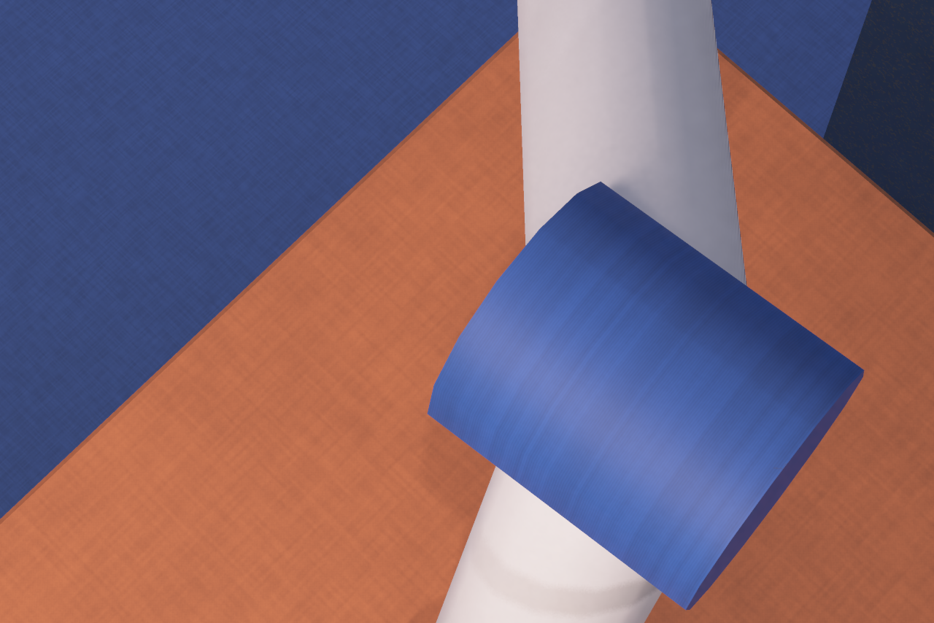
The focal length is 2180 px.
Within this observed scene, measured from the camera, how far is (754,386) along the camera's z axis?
0.356m

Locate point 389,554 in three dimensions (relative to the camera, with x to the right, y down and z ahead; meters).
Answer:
(-0.024, 0.075, 0.673)

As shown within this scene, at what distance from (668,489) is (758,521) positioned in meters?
0.040

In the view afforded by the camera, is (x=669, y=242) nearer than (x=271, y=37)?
Yes

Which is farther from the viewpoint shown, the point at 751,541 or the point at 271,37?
the point at 271,37

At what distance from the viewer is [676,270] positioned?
36.8cm

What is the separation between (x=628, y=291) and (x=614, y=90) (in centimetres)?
5.9

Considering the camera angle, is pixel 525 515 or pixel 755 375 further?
pixel 525 515

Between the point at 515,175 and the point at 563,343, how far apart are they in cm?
35.5

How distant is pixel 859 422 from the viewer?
0.683 meters

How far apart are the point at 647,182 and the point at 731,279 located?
0.087ft

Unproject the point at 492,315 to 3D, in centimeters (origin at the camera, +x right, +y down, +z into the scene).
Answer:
(0.4, 0.1, 36.4)

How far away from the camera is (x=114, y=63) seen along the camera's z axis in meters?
1.428

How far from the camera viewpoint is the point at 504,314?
36.3 cm

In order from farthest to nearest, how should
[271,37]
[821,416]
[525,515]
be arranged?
[271,37], [525,515], [821,416]

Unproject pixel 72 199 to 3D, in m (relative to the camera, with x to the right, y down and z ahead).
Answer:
(-0.253, -0.072, 1.399)

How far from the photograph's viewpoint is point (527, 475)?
37.4 centimetres

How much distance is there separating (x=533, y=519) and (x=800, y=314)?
0.316 meters

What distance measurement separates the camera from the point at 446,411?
377 mm

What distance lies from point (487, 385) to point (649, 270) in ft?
0.110

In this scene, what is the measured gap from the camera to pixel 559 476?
0.367 metres

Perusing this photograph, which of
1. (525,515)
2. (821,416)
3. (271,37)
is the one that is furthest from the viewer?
(271,37)

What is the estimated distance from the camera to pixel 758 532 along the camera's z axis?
2.208 ft
